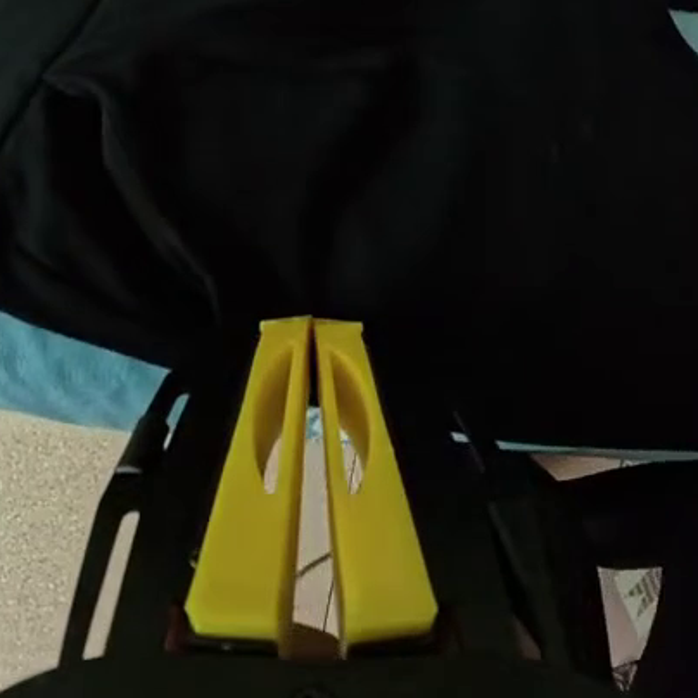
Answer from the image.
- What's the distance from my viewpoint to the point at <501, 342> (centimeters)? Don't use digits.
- twenty-three centimetres
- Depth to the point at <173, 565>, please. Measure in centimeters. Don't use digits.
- seven centimetres
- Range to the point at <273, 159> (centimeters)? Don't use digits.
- nineteen centimetres
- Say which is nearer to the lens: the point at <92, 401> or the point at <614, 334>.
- the point at <92, 401>
